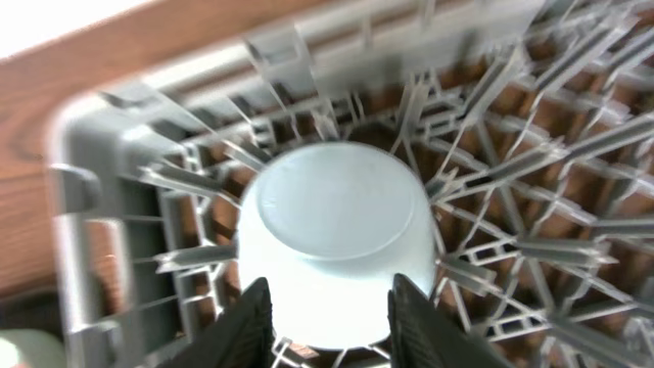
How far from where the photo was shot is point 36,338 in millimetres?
281

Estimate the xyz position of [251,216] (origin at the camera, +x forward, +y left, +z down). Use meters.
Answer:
(0.164, 0.035, 0.017)

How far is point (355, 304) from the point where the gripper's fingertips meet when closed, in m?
0.059

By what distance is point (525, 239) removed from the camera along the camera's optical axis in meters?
0.221

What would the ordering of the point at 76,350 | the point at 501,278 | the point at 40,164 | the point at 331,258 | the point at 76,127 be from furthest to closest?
the point at 40,164 → the point at 501,278 → the point at 76,127 → the point at 76,350 → the point at 331,258

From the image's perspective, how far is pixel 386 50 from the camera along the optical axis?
22.2 cm

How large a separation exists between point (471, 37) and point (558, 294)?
185 millimetres

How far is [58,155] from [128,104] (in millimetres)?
50

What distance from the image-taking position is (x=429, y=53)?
0.235 metres

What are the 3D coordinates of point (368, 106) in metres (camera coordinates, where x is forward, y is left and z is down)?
(0.263, -0.035, -0.060)

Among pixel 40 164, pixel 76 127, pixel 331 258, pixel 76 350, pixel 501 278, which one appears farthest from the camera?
pixel 40 164

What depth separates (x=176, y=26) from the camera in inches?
12.69

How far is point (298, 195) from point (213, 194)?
0.123 meters

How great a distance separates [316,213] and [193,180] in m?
0.113

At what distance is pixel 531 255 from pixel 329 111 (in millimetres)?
170

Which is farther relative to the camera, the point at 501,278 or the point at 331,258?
the point at 501,278

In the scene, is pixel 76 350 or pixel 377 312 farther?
pixel 76 350

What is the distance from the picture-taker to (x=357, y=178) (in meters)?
0.165

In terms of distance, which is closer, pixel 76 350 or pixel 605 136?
pixel 76 350

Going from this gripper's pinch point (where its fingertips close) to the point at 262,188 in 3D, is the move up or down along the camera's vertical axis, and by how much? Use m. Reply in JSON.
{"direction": "up", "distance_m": 0.032}

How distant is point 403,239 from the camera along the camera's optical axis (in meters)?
0.152

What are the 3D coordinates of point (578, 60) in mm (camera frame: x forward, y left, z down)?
(206, -160, -76)

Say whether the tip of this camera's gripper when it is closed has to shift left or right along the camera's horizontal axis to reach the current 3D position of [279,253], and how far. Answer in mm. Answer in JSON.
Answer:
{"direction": "left", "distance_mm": 20}

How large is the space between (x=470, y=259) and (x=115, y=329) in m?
0.232

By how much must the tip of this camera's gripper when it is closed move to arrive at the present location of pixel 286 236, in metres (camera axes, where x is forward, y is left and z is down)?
(0.058, 0.017, -0.010)

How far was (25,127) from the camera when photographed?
332 mm

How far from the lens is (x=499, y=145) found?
0.244m
